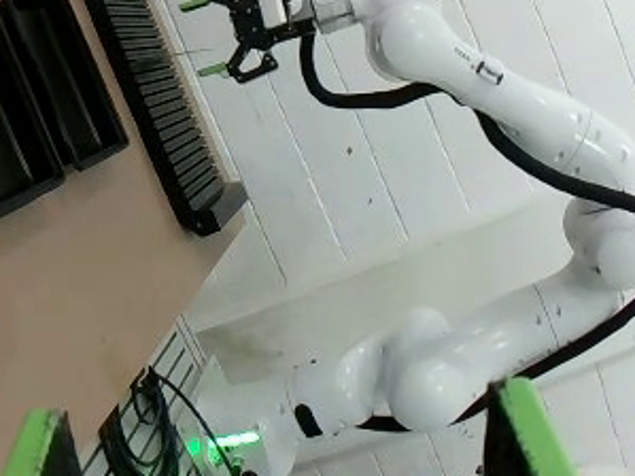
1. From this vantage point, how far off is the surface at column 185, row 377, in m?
approximately 1.14 meters
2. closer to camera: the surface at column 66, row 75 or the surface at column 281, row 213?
the surface at column 66, row 75
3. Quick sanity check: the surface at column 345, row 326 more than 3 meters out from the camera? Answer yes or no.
no
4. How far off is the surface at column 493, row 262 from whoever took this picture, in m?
approximately 2.15 meters
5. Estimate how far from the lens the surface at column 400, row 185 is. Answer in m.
approximately 2.18 meters
